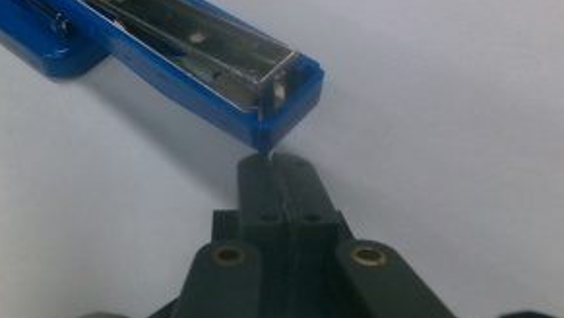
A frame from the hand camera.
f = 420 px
Input: Answer this for the image: the spot at 37,309 closer to the camera than the spot at 398,55? (Y/N)
Output: Y
Input: The spot at 258,169 is how far from the camera? Measure in inches. Spell it out.
Output: four inches
Input: I'd like the distance from the camera to the spot at 136,253. Measure in inches. Spell it out.
Output: four inches
Input: Distance of the spot at 448,51 from camera < 8 inches? (Y/N)
Output: Y
Input: Is distance camera to the spot at 446,148 smaller than 2.6 inches? (Y/N)
Output: N
Input: Estimate how far from the lens the spot at 22,128 is. Measure in inches. Spell it out.
Output: five inches
Input: Let me check the distance from the spot at 398,55 to the spot at 258,169. Measure in inches. Spell it out.
Output: three inches
